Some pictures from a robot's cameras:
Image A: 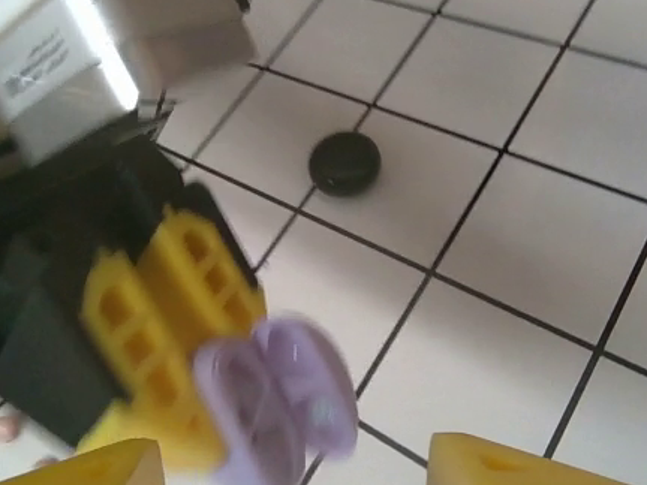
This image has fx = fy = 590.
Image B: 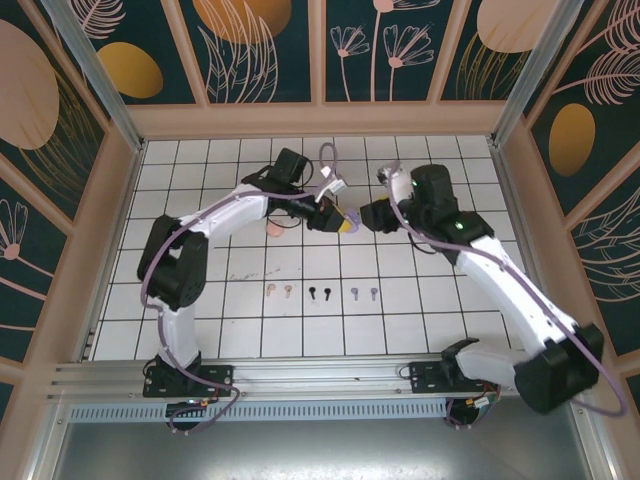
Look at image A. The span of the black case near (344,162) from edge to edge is 4.8 centimeters.
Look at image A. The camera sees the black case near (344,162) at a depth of 39.1 centimeters.
